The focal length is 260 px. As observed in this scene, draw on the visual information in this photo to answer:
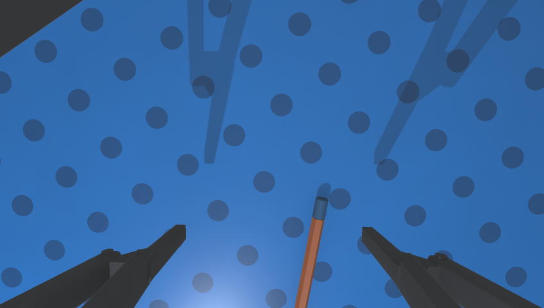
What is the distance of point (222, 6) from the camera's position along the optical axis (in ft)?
0.578

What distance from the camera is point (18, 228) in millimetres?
190

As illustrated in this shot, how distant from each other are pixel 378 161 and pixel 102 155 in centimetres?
19.8

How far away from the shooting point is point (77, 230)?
189 mm

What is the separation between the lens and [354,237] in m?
0.188

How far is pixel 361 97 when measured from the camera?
0.180 meters

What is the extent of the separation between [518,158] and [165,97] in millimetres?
254

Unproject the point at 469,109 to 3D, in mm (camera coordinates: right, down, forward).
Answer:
(139, -31, 180)

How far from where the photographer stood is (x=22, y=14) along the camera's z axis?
0.436 m

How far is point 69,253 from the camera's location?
191 mm

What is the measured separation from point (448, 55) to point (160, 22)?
0.657 ft

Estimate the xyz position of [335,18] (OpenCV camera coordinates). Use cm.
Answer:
(4.4, -9.3, 17.6)

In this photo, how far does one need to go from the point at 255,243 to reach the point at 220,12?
0.165 metres

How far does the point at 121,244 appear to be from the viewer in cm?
19.0
